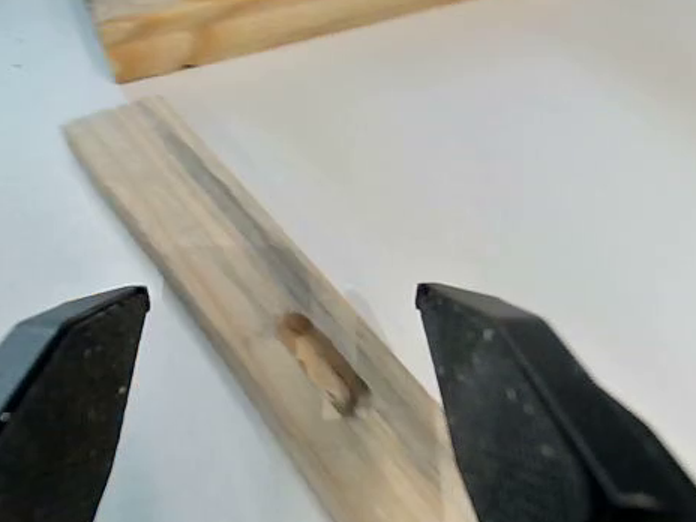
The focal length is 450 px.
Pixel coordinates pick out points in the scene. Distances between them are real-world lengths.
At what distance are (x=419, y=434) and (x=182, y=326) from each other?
7.3 cm

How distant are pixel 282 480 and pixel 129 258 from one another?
8.2cm

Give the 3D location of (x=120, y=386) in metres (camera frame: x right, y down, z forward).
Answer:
(-0.044, 0.024, 0.084)

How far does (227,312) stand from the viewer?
4.91 inches

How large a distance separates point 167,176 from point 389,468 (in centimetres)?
11.4

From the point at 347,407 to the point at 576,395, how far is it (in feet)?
0.208

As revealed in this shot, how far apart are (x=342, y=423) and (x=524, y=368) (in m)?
0.059

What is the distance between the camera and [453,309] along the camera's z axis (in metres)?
0.087

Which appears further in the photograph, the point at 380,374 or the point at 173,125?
the point at 173,125

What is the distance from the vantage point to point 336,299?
0.430 feet

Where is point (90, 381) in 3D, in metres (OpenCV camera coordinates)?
(-0.043, 0.020, 0.072)

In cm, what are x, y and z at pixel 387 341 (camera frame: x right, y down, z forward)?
(1.1, 2.4, 13.5)

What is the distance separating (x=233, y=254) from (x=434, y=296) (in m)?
0.066

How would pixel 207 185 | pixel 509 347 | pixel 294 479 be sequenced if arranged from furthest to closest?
pixel 207 185 > pixel 294 479 > pixel 509 347

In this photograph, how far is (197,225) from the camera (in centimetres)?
14.0

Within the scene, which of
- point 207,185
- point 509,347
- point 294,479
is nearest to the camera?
point 509,347

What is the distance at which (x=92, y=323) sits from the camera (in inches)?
2.86

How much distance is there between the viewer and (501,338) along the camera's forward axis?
0.071 m

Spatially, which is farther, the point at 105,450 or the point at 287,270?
the point at 287,270

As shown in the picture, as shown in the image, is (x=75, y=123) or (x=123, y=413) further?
(x=75, y=123)

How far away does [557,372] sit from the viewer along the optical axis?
0.065 meters

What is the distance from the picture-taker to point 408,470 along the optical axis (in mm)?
109

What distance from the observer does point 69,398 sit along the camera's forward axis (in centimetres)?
6.6
